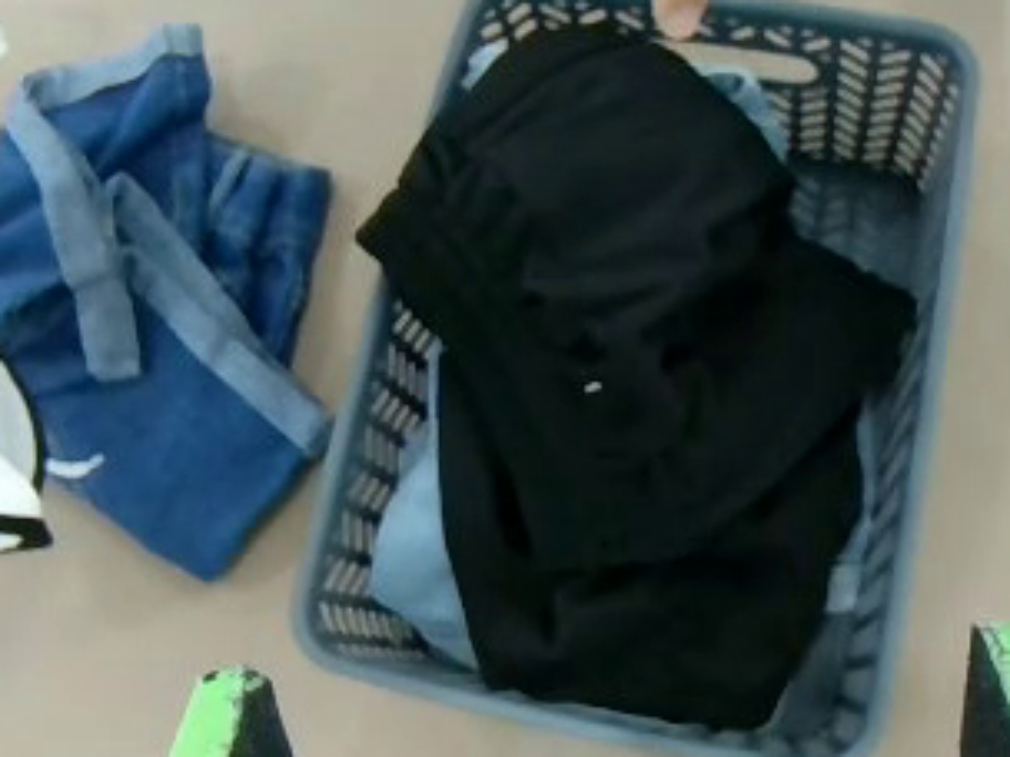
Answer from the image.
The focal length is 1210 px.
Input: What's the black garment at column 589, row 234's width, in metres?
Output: 0.191 metres
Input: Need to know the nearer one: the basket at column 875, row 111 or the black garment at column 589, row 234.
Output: the black garment
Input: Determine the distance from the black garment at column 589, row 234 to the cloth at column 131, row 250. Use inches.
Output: 11.4 inches
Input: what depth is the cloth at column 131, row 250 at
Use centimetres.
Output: 56.5 centimetres
